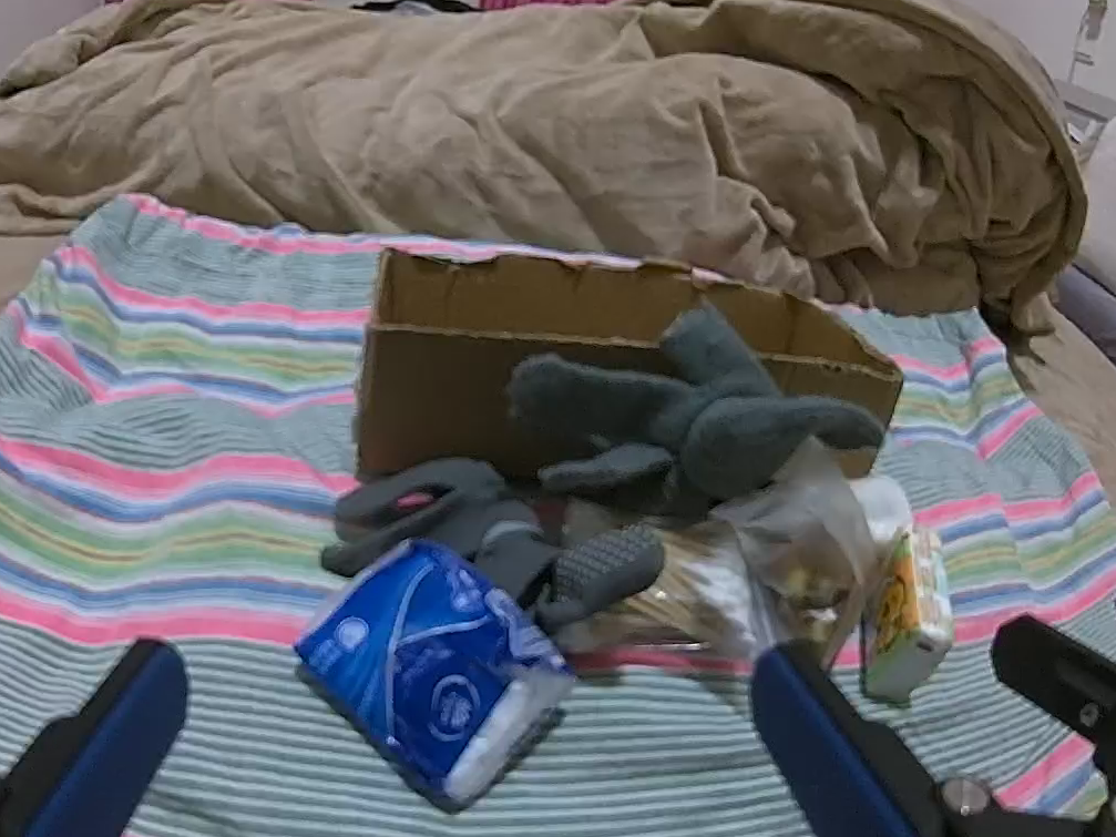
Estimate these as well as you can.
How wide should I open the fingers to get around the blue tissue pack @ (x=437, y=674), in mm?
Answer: It measures about 77 millimeters.
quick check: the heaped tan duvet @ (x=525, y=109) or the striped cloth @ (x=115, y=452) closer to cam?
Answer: The striped cloth, it seems.
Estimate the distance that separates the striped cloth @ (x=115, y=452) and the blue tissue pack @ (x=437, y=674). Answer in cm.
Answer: Close to 20.2 centimeters.
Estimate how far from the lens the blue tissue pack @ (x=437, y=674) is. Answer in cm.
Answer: That's 19.7 centimeters.
